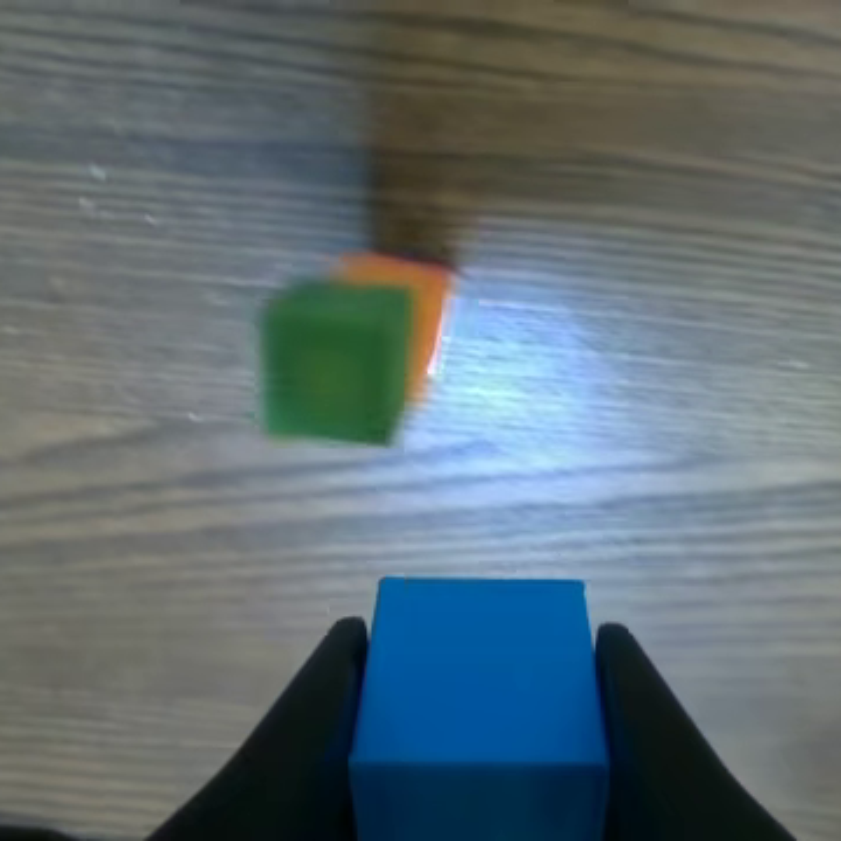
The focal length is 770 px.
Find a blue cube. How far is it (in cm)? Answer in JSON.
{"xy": [482, 748], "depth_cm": 7.6}
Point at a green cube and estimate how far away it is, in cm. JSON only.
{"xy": [335, 328], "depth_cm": 13.9}
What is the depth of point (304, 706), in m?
0.078
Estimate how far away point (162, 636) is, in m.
0.293
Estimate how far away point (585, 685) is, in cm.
8.3
